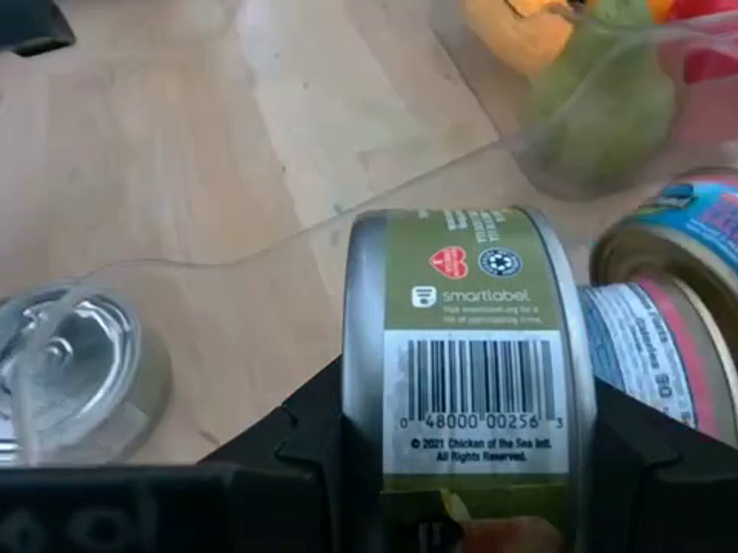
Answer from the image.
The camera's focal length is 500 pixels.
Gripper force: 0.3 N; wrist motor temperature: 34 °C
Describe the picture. A gripper holds a green-labelled can above a wooden surface, with other cans and a green pear-shaped item in clear containers nearby.
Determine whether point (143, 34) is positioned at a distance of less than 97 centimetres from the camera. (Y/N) Y.
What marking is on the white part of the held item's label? A black barcode
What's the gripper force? 0.3 N
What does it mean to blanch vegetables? Boil briefly, then chill in ice water
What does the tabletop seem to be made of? Light wood
